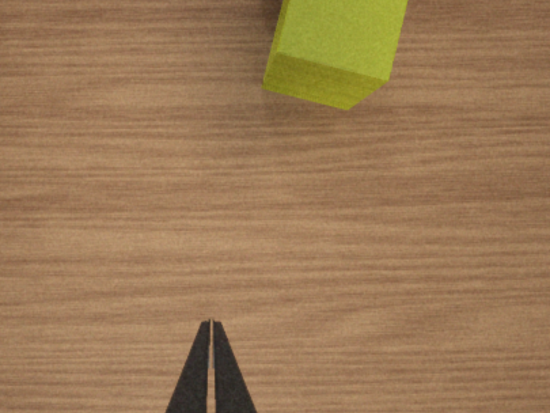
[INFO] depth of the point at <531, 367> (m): 0.24
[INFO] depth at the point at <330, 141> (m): 0.22
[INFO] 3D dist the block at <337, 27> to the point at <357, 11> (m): 0.01
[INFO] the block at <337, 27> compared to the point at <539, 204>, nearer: block at <337, 27>
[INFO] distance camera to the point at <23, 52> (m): 0.19
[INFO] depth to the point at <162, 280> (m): 0.20
